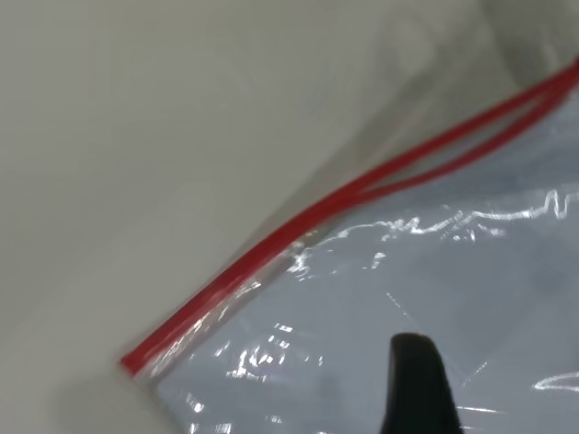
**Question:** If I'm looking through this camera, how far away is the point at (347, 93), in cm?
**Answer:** About 38.1 cm.

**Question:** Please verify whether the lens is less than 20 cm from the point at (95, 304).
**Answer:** No.

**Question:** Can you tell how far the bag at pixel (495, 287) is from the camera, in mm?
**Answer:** About 351 mm.

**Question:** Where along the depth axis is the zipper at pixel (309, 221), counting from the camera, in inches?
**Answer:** About 13.8 in.

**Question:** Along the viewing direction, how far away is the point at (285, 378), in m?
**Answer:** About 0.328 m.

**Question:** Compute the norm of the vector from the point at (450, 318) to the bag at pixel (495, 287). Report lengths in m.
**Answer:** About 0.030 m.

